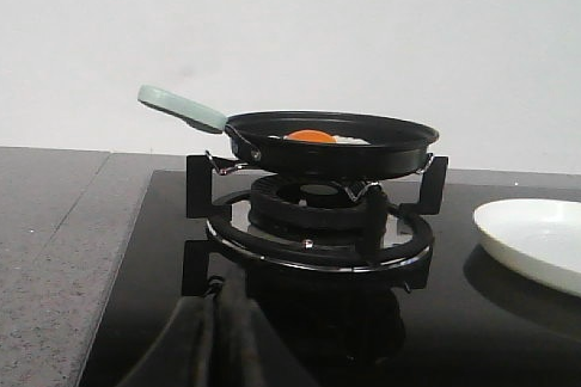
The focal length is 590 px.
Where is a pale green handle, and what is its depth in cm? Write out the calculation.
Location: (181, 105)
Edges: (139, 93), (223, 126)
Apparent span = √((223 - 139)² + (126 - 93)²) = 90 px
Real span ≈ 6.1 cm
Distance = focal length × real span / apparent span = 590 × 6.1 / 90 = 40.0 cm
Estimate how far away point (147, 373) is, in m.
0.088
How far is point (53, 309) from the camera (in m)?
0.343
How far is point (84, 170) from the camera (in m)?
0.637
